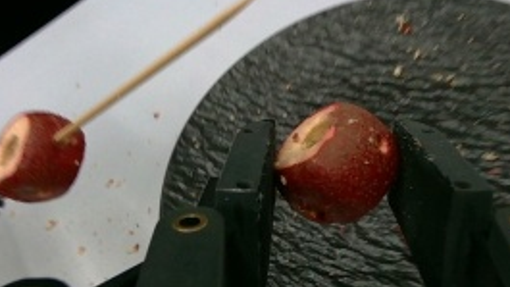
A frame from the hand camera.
[request] Approaching the thin wooden skewer at (239, 6) to sweep it over to the fruit at (337, 153): come at it from the left or right, in camera terms?
[reply] left
[request] Explaining to a person looking back at the camera: is the thin wooden skewer at (239, 6) on their left or right relative to the fruit at (337, 153)?
[reply] right
[request] To centre the black plate at (457, 62), which direction would be counterproductive to pan, right or left?
[reply] left
